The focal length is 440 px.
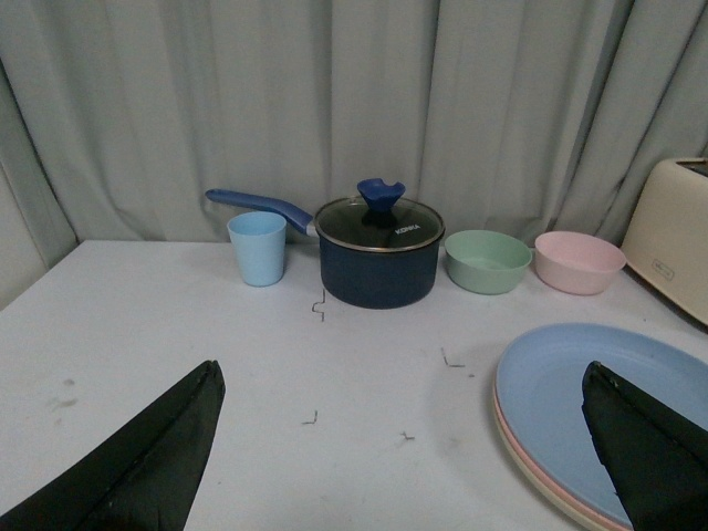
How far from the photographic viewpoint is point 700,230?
52.4 cm

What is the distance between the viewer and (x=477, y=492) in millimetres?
347

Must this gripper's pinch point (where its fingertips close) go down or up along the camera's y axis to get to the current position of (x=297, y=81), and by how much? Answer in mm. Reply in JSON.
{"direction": "up", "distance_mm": 261}

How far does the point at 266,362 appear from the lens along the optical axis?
479mm

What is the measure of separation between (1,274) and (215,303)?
0.899ft

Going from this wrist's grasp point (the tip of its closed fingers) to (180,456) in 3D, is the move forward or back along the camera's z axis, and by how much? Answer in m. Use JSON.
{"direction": "back", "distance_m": 0.021}

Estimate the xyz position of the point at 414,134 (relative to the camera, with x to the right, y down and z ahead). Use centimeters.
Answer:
(8.0, -18.3, 58.9)

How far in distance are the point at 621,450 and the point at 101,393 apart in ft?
1.550

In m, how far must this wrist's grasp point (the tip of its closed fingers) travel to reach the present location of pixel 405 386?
0.364

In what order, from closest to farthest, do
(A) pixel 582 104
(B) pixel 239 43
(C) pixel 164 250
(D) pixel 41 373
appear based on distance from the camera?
(D) pixel 41 373 < (B) pixel 239 43 < (A) pixel 582 104 < (C) pixel 164 250

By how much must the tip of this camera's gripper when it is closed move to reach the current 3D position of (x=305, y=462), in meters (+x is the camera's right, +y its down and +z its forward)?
(-0.049, 0.139, 0.268)

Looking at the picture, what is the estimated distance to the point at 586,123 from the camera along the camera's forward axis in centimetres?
59.7

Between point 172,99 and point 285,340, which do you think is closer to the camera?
point 285,340

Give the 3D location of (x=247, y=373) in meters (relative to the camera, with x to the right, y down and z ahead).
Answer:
(-0.112, 0.107, 0.463)

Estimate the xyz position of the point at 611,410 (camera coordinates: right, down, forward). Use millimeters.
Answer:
(52, 28, 89)

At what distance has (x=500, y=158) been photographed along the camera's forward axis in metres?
0.615

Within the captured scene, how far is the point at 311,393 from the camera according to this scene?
0.439 meters

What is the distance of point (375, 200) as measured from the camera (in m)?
0.546

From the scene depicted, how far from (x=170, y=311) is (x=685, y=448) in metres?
0.559

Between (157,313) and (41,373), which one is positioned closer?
(41,373)

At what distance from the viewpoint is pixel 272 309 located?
56.4 centimetres

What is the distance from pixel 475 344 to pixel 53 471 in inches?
16.72

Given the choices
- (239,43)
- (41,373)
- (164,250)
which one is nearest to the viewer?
(41,373)

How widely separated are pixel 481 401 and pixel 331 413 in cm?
14.8

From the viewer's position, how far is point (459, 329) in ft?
1.768

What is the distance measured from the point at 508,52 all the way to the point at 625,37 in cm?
14.5

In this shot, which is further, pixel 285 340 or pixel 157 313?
pixel 157 313
